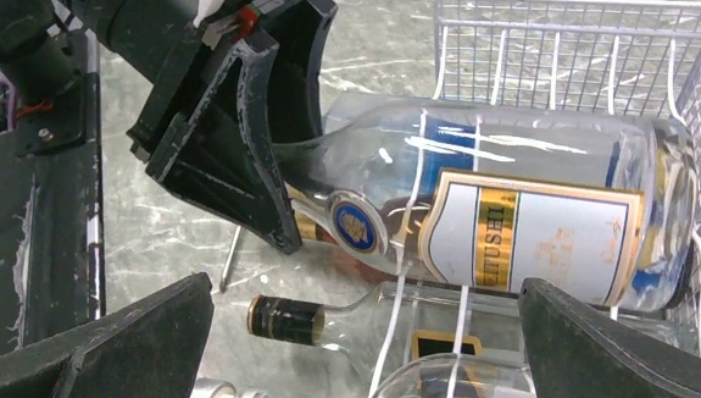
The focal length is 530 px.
Input: Which lies at the greater depth: the surface at (405, 243) or the surface at (124, 210)?
Output: surface at (124, 210)
Input: How far away does the surface at (312, 388) sit from the point where this was shot? (in centimeters) Digits only.
Output: 38.2
Input: Along the viewing direction, how far away is the surface at (196, 387)? (in centimeters) Digits only.
Output: 22.8
Input: Please report the distance between the lens and the surface at (329, 164). (in centimeters) Digits only.
Output: 26.9
Input: Could you estimate how far the surface at (35, 11) is from the camera? (in centimeters) Digits only.
Output: 53.5
Input: Please verify whether the lens is less than 30cm from the surface at (189, 372). Yes or no?
Output: Yes.
